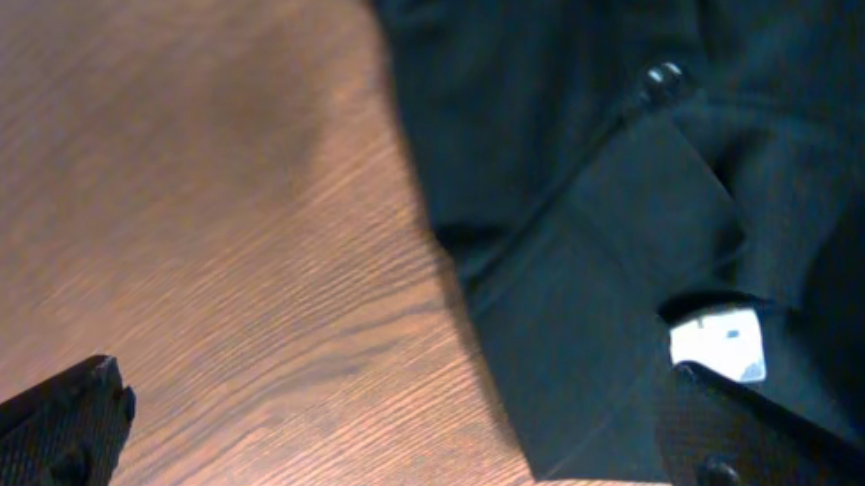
Query: In order to align with the black garment near x=676, y=37, should the arm translate left or right? Tell me briefly.
Result: My answer: right.
Query: Looking at this photo, what's the depth of the black garment near x=676, y=37? Answer in a sentence.
Result: I'd estimate 7.7 inches.
Query: Compute the distance along the gripper's forward axis from the finger tips to the white tag. Tell me briefly.
Result: About 3.6 inches.
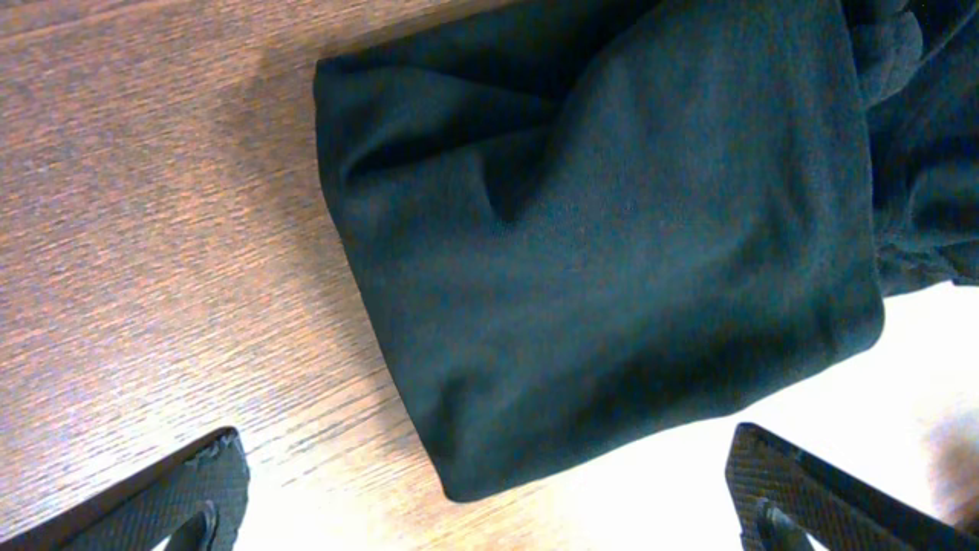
Query: In order to align with the black garment near x=617, y=173, should the arm translate left or right? Tell me briefly.
Result: My answer: right.
Query: Looking at this photo, what's the depth of the black garment near x=617, y=173? Answer in a sentence.
Result: I'd estimate 6.4 inches.
